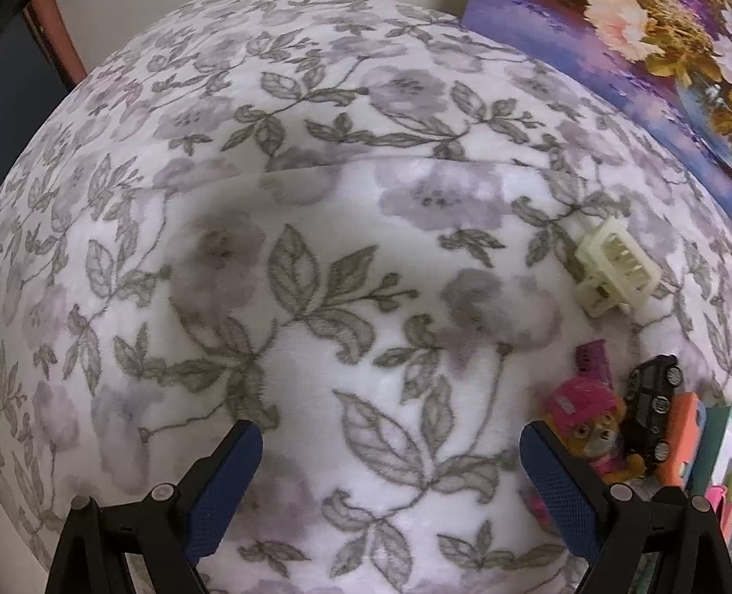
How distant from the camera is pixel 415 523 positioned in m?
0.128

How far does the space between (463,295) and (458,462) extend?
0.084 meters

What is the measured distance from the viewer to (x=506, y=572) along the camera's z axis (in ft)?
0.381

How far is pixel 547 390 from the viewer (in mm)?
147

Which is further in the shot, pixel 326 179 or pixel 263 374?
pixel 326 179

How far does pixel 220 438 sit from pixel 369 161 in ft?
0.541

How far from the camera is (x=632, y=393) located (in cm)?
13.4

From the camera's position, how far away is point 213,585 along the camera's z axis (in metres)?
0.112

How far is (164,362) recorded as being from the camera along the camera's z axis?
0.151 m

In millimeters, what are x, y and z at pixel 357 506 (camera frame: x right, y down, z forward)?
(-5, 97, 131)

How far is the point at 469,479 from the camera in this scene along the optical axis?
0.441 ft

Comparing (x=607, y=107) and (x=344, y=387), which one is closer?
(x=344, y=387)

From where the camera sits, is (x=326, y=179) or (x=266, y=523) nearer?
(x=266, y=523)

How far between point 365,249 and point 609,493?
0.151 metres

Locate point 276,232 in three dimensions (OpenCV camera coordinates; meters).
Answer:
(-0.049, -0.036, 0.173)

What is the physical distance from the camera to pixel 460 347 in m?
0.155

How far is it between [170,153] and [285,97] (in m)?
0.094
